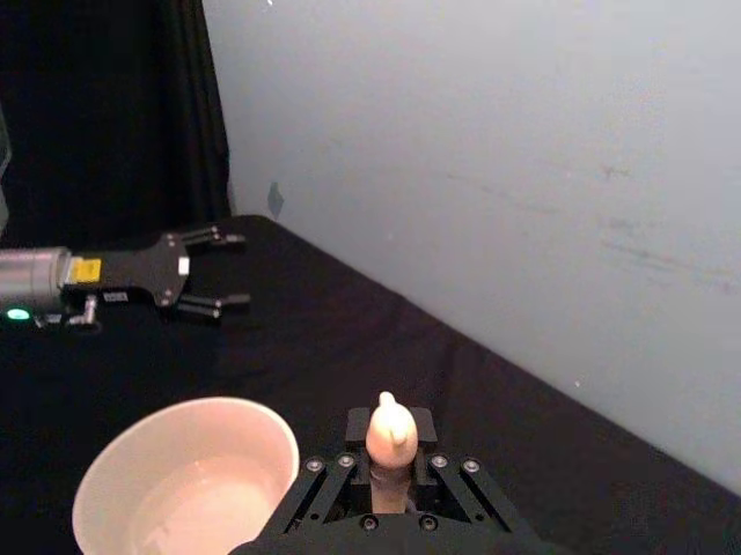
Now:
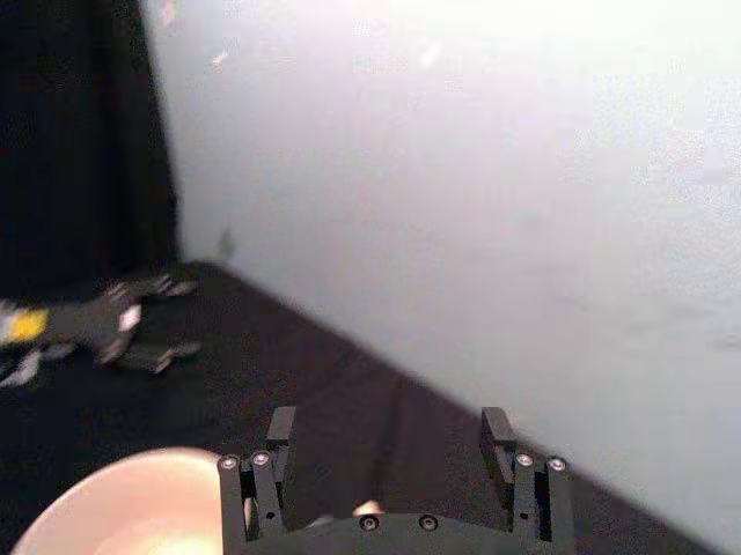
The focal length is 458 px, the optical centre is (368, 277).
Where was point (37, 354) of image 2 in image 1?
[94, 299]
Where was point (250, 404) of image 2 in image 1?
[301, 355]
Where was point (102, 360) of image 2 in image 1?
[156, 307]
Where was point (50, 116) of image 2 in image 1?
[102, 67]
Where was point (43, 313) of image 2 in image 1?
[99, 261]
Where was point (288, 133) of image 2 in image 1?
[340, 76]
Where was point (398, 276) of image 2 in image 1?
[455, 228]
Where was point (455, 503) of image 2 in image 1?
[514, 463]
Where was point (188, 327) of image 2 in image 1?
[238, 279]
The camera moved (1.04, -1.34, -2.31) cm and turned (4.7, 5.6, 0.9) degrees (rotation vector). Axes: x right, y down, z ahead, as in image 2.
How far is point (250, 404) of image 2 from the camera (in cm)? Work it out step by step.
In image 1: (301, 355)
Lens distortion: small
Corrected for the turn = (301, 355) rotated by (-4.7, -5.6, -0.9) degrees = (254, 398)
Shift in y = 398 − 404 = -6 px, too small to triangulate
Depth by eye ≈ 50.0 cm
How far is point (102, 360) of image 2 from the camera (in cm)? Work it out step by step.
In image 1: (156, 307)
Lens distortion: small
Corrected for the turn = (156, 307) rotated by (-4.7, -5.6, -0.9) degrees = (97, 352)
Shift in y = 352 − 360 = -8 px, too small to triangulate
Depth by eye ≈ 37.2 cm
